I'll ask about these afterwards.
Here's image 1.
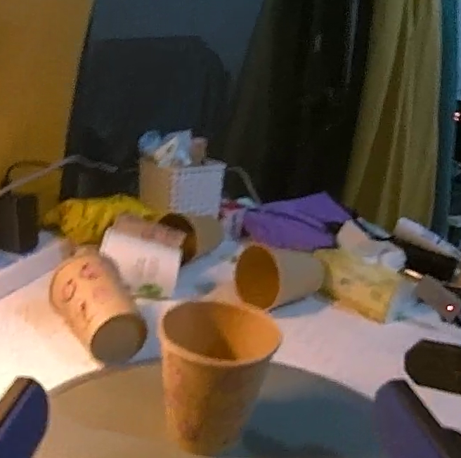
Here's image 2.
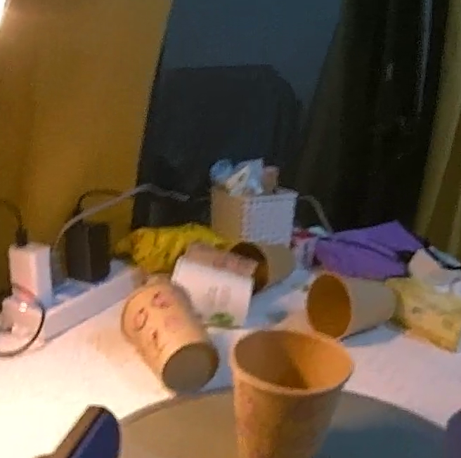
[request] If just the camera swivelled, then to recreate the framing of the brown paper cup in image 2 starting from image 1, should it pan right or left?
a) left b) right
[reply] a) left
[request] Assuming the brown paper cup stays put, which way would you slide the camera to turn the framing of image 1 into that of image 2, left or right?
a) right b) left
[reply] b) left
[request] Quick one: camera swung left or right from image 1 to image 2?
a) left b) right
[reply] a) left
